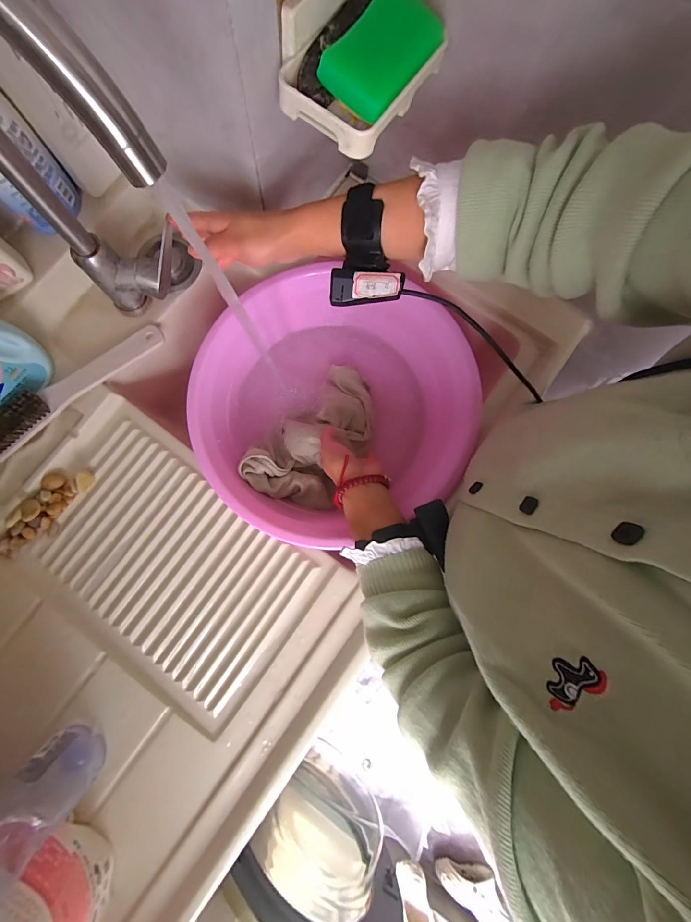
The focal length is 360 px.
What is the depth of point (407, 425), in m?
0.419
